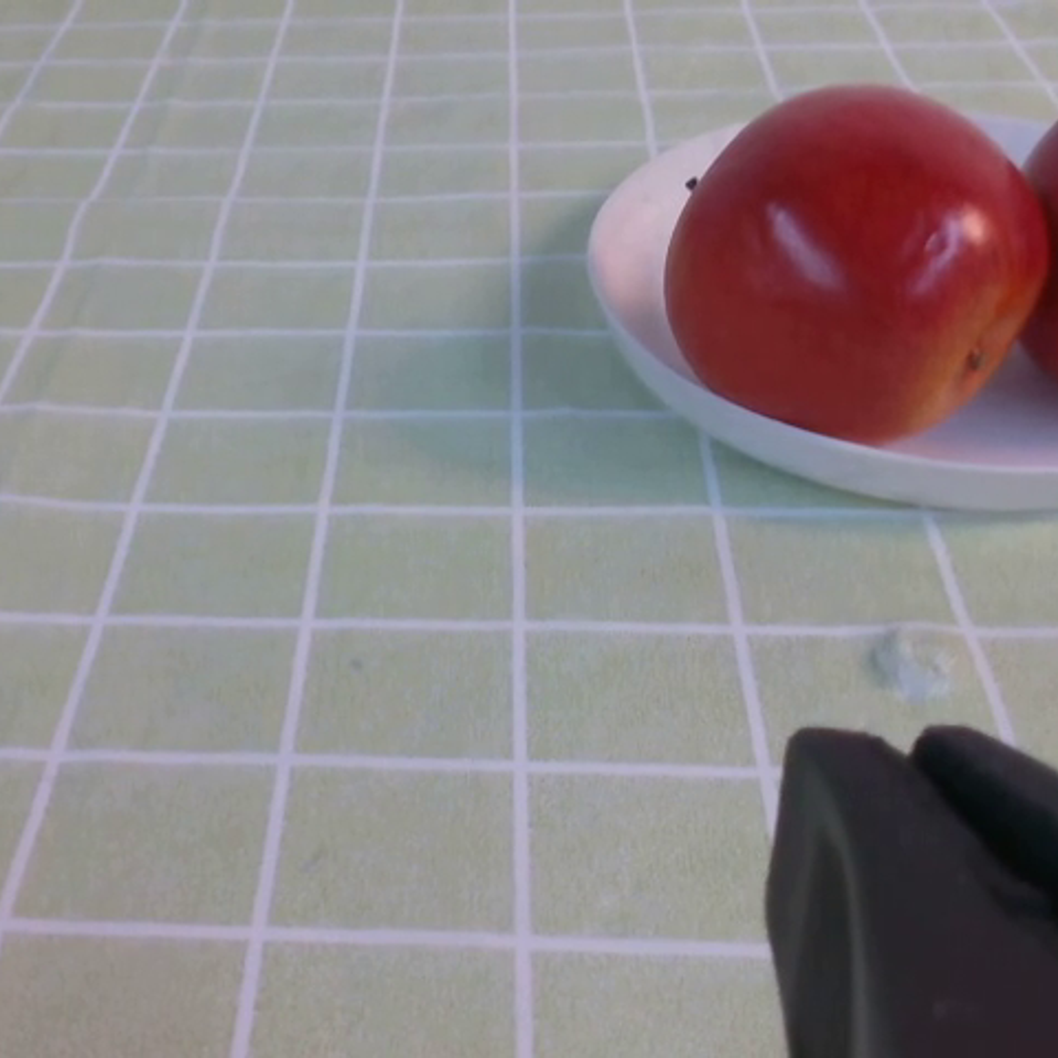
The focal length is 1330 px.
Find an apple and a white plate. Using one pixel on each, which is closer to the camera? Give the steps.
Apple: pixel (858, 254), depth ≈ 28.4 cm
White plate: pixel (1015, 450), depth ≈ 32.7 cm
Compare the depths: 28.4 < 32.7
Answer: apple
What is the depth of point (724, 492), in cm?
32.6
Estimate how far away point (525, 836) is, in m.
0.255
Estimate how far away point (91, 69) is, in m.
0.546
